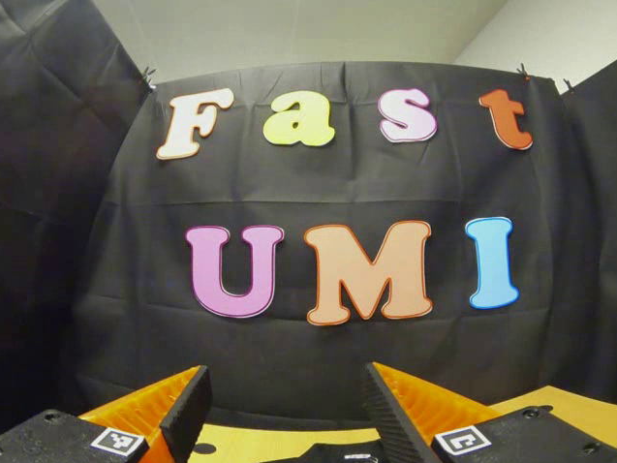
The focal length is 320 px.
Which is nearer to the camera, would you say: the spot at pixel (514, 45) or the spot at pixel (231, 235)? Format: JSON

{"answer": "spot at pixel (231, 235)"}

The spot at pixel (226, 34) and the spot at pixel (236, 166): which is further from the camera? Format: JSON

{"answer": "spot at pixel (226, 34)"}

Estimate how far from the lens the spot at pixel (470, 288) is. [metres] Format: JSON

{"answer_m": 0.738}

Looking at this photo, what's the depth of the spot at pixel (265, 395), in metres? Format: JSON

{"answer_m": 0.752}

Roughly how far is the spot at pixel (470, 288) from the spot at pixel (231, 235) in the actual scene, in metres? Format: JSON

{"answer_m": 0.702}

How far back from the lens is the spot at pixel (270, 266), in metres? Format: JSON

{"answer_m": 0.842}

Estimate, in the real 3D scene, the distance from the spot at pixel (226, 34) to the spot at pixel (265, 395). [metres] Format: JSON

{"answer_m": 2.666}

